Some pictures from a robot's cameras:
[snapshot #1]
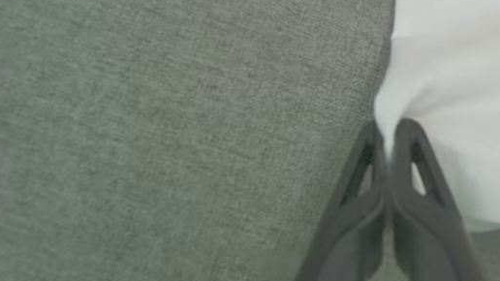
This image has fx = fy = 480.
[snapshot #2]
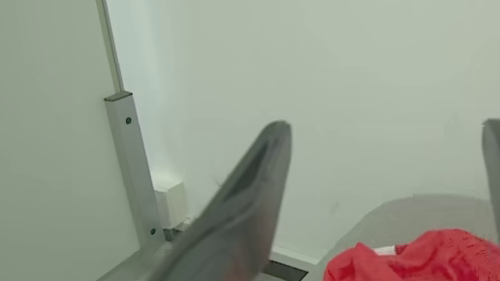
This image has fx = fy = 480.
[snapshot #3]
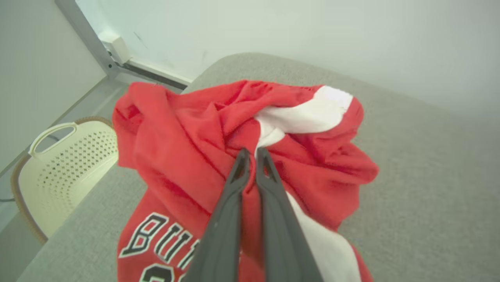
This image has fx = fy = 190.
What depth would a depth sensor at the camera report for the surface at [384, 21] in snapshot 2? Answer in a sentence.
The range from the camera to the surface at [384, 21] in snapshot 2 is 0.620m.
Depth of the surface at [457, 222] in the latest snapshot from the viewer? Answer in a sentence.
The estimated depth of the surface at [457, 222] in the latest snapshot from the camera is 0.155m.
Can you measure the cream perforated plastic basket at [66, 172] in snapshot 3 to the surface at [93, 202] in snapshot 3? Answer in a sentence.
The segment joining the cream perforated plastic basket at [66, 172] in snapshot 3 and the surface at [93, 202] in snapshot 3 has a length of 0.501m.
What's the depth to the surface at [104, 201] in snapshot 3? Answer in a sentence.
The image puts the surface at [104, 201] in snapshot 3 at a depth of 0.180m.
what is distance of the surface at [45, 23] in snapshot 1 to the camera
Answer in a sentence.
From where the picture was taken, the surface at [45, 23] in snapshot 1 is about 0.145m away.
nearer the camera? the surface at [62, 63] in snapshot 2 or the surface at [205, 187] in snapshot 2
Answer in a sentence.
Of the surface at [62, 63] in snapshot 2 and the surface at [205, 187] in snapshot 2, the one in front from the camera's view is the surface at [62, 63] in snapshot 2.
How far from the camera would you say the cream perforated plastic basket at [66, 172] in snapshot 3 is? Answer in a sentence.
From the lens, the cream perforated plastic basket at [66, 172] in snapshot 3 is about 0.522m away.
